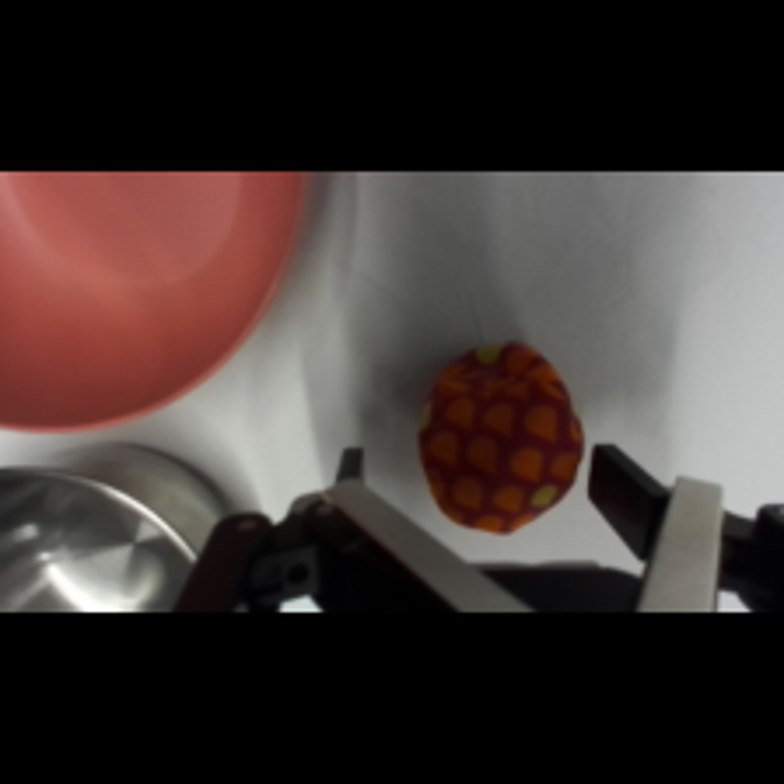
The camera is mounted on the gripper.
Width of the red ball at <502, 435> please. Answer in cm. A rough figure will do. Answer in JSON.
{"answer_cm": 5}
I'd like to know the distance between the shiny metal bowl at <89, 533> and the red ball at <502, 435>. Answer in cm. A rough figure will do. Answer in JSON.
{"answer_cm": 21}
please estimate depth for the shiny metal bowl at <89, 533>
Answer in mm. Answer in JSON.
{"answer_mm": 209}
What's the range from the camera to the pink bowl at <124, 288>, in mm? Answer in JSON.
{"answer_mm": 173}
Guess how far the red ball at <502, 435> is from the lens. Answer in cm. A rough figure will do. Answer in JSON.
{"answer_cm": 13}
